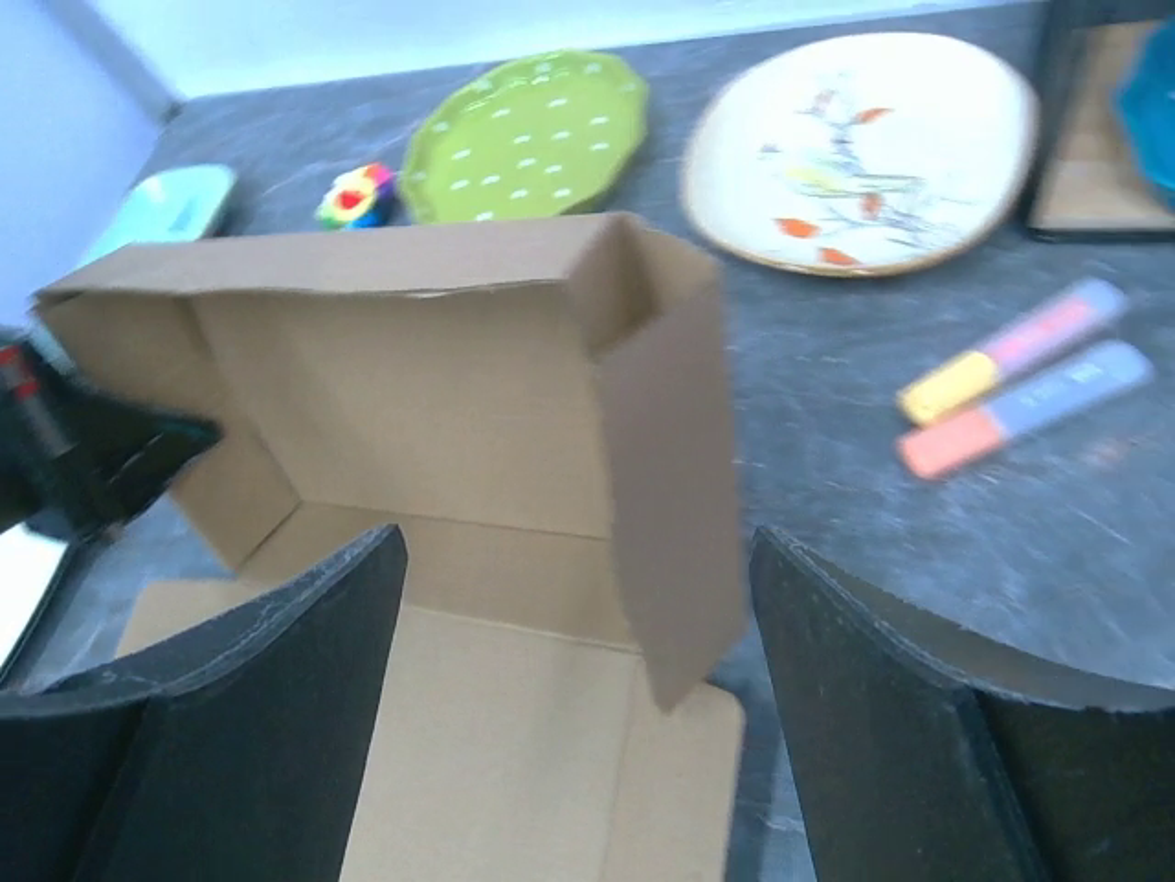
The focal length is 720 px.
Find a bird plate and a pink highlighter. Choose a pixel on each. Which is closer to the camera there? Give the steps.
Bird plate: at (867, 155), depth ≈ 44.0 cm
Pink highlighter: at (1091, 304), depth ≈ 35.0 cm
Compare the depths: 35.0 < 44.0
Closer to the camera: pink highlighter
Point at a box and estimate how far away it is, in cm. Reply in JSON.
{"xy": [503, 390], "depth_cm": 33.2}
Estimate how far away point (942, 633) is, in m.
0.090
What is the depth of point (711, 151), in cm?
46.6
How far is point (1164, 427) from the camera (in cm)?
32.5
